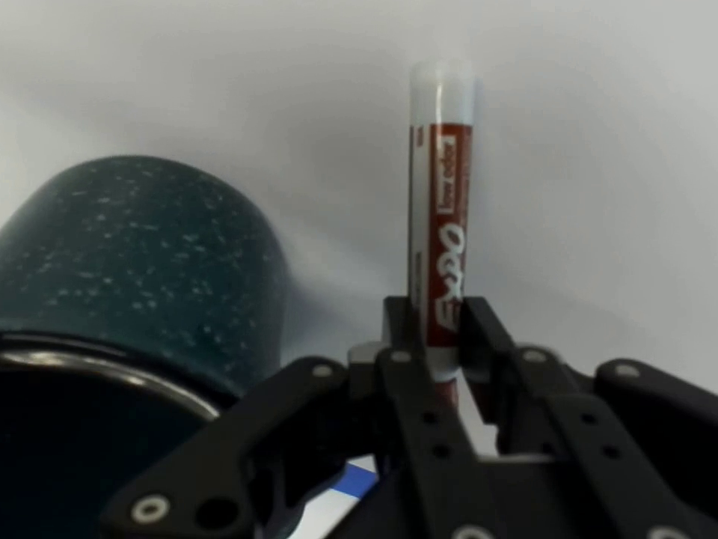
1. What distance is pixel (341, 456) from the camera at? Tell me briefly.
12.3 centimetres from the camera.
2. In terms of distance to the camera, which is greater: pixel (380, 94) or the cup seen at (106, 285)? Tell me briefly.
Pixel (380, 94) is deeper.
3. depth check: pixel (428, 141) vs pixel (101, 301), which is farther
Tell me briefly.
Pixel (428, 141) is the more distant one.
